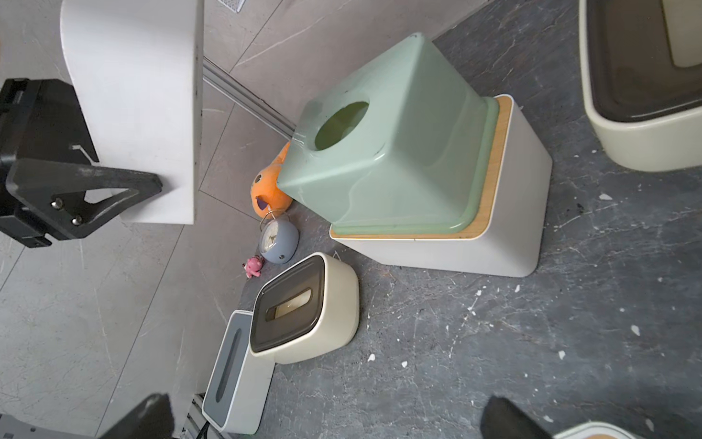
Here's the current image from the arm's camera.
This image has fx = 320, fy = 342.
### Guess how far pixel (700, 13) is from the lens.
About 23.6 cm

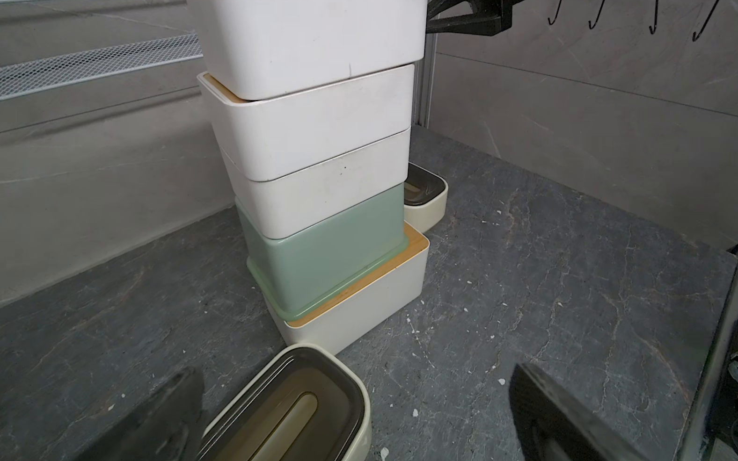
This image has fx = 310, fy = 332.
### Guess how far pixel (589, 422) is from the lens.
About 7.3 cm

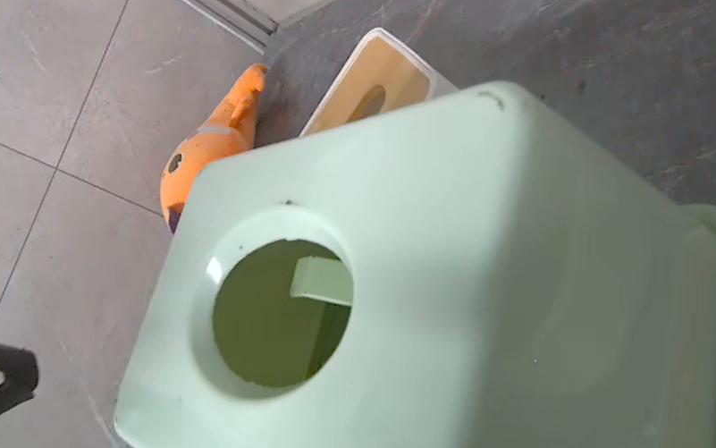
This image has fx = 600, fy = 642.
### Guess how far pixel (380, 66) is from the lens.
About 43.6 cm

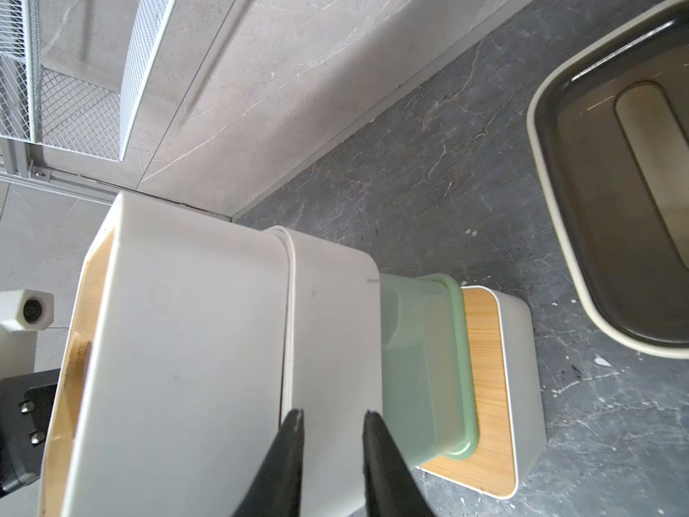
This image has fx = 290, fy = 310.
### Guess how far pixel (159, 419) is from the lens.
About 7.8 cm

